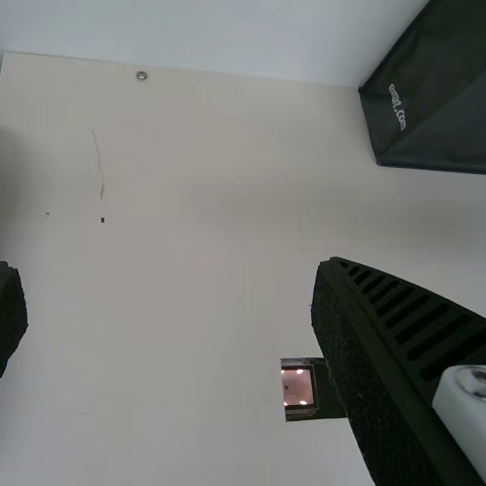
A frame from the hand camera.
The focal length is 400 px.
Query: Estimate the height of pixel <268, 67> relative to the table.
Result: Approximately 1.7 cm.
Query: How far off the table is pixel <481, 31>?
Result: Approximately 18.0 cm.
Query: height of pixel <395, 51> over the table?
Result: Approximately 7.5 cm.
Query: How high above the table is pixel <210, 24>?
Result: Approximately 7.3 cm.
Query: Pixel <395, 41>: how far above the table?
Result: Approximately 8.0 cm.
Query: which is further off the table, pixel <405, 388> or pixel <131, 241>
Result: Pixel <405, 388>.
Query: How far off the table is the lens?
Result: Approximately 40.8 cm.
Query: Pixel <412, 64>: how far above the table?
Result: Approximately 9.4 cm.
